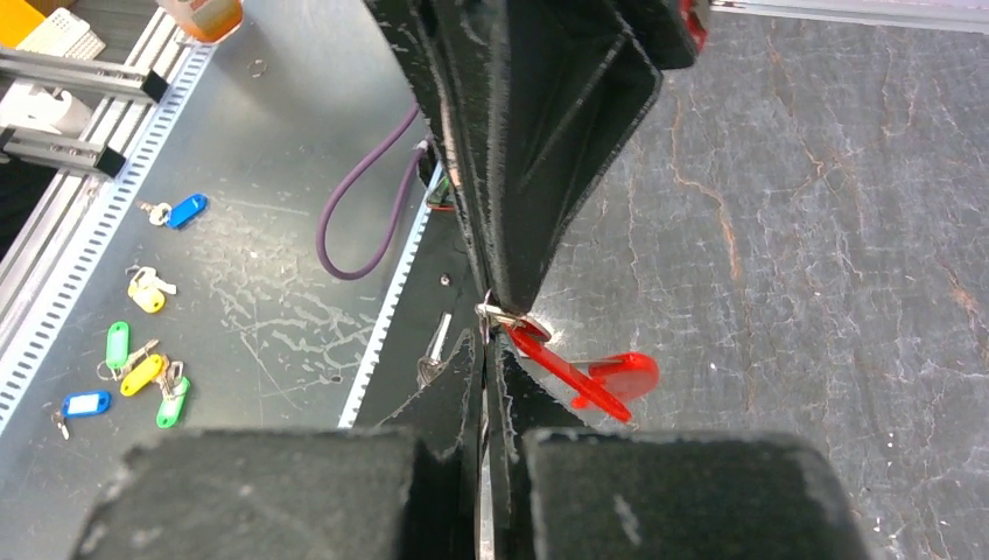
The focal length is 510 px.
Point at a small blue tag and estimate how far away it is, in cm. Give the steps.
Pixel: (190, 207)
Edges: (167, 225), (204, 196)
Apparent span = √((204 - 167)² + (225 - 196)²) = 47 px
True span ≈ 5.0 cm
Depth = focal length · true span / apparent span = 510 · 5.0 / 47 = 54.3 cm
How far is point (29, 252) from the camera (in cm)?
56.2
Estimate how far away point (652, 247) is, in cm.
44.9
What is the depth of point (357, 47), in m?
0.582
